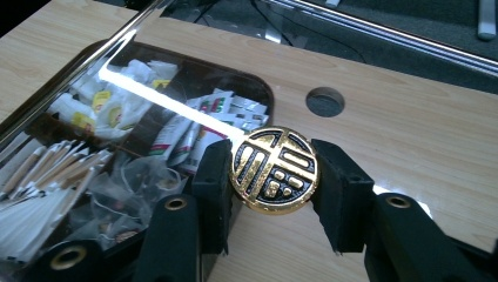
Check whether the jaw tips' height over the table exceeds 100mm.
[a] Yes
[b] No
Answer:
[a]
